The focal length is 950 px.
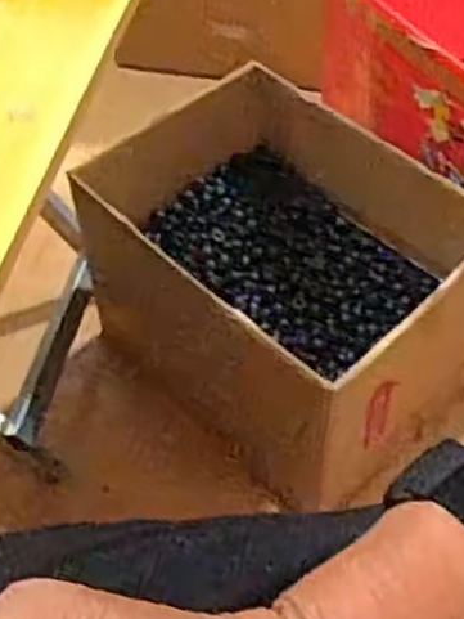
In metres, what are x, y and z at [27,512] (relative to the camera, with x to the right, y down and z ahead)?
(-0.196, 0.196, 0.954)

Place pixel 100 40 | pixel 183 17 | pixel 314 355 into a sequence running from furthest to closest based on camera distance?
1. pixel 183 17
2. pixel 314 355
3. pixel 100 40

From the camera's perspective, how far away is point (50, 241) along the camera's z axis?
3.745 feet

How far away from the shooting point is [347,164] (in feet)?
3.250

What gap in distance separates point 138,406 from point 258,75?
373 millimetres

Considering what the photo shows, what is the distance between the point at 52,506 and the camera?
3.145 feet

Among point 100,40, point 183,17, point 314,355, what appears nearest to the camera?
point 100,40

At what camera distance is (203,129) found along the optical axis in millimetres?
1004

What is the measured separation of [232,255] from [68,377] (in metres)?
0.208

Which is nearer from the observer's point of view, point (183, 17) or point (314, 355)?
point (314, 355)

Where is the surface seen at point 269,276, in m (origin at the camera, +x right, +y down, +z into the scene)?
(0.039, -0.036, 0.990)

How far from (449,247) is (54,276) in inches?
18.85

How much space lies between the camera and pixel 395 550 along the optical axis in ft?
0.857

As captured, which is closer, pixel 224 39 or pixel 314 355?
pixel 314 355

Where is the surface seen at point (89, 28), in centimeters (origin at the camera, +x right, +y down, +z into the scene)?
(-10.3, -20.4, 69.2)

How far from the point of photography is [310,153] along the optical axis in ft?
3.348

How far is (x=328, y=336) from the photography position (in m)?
0.974

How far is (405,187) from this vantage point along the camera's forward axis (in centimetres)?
94.6

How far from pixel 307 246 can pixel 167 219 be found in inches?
6.00

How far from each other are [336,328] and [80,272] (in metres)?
0.288

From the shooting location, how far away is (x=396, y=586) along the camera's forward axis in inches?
9.93

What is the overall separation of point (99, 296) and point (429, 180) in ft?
1.237

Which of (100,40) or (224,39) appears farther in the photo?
(224,39)
